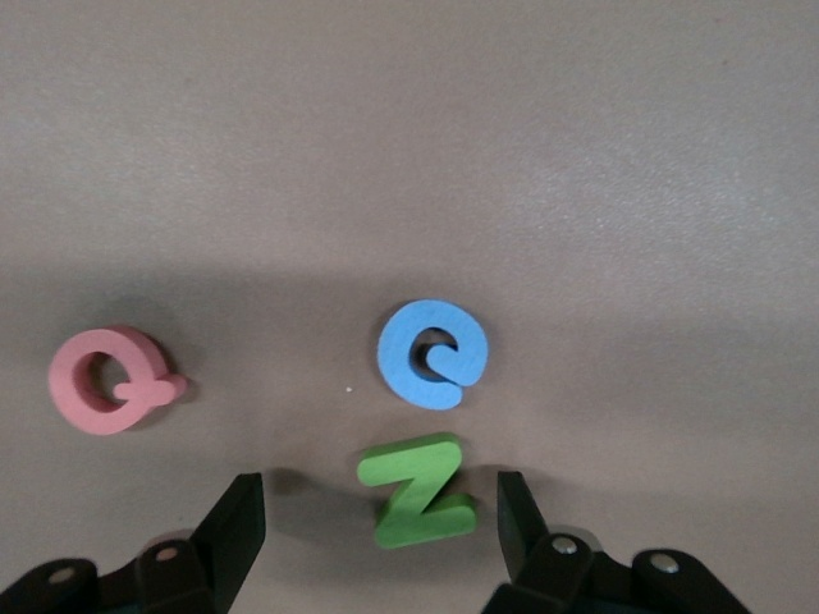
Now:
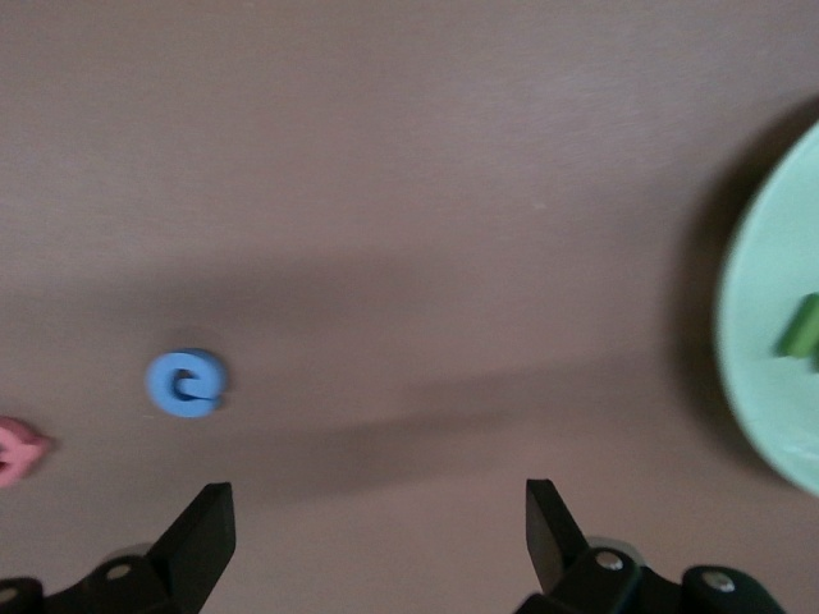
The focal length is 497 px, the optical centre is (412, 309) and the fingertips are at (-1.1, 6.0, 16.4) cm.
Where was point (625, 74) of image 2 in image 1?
out of view
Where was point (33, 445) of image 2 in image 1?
[168, 384]
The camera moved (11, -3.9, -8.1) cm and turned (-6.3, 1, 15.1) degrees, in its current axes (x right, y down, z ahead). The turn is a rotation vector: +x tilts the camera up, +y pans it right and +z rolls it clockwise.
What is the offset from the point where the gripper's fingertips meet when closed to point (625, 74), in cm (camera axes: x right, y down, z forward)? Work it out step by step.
In image 1: out of view, so can't triangulate
Depth by eye: about 20.8 cm
Right of the camera = (x - centre x) * depth / focal length = (625 - 412) * 20.8 / 497 = 8.9 cm
Down from the camera = (y - centre y) * depth / focal length = (74 - 309) * 20.8 / 497 = -9.8 cm
From the fingertips = (right, down, depth) - fingertips = (8.9, -9.8, 20.8) - (-1.1, 6.0, 16.4) = (10.0, -15.8, 4.4) cm
Is that point where the fingertips would close? no
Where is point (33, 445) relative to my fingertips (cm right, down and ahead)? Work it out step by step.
In image 1: (168, 384)
Lens distortion: small
Corrected for the turn = (168, 384) rotated by (6.3, -1, -15.1) degrees = (182, 391)
Disparity in x = 182 - 33 = 149 px
Pixels from centre = 182 - 412 = -230 px
Depth = (focal length * move right - pixels from centre * move ahead) / disparity = (497 * 11 - (-230) * (-8.1)) / 149 = (5467 - 1863) / 149 = 3604 / 149 = 24.2 cm
Right of the camera: about -18.7 cm
Down from the camera: about 6.8 cm
From the fingertips = (right, down, depth) - fingertips = (-18.7, 6.8, 24.2) - (-1.1, 6.0, 16.4) = (-17.6, 0.8, 7.8) cm
Is that point where the fingertips would close? no
